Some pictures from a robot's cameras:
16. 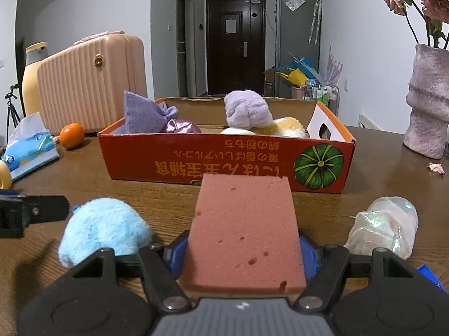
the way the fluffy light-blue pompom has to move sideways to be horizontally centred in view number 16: right.
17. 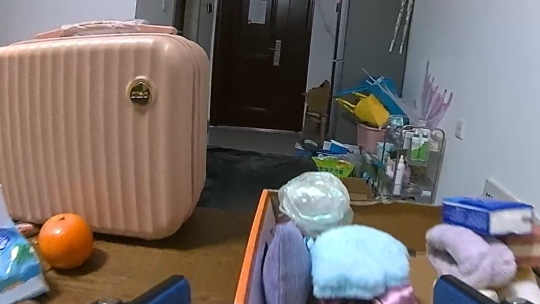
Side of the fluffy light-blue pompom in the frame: right.
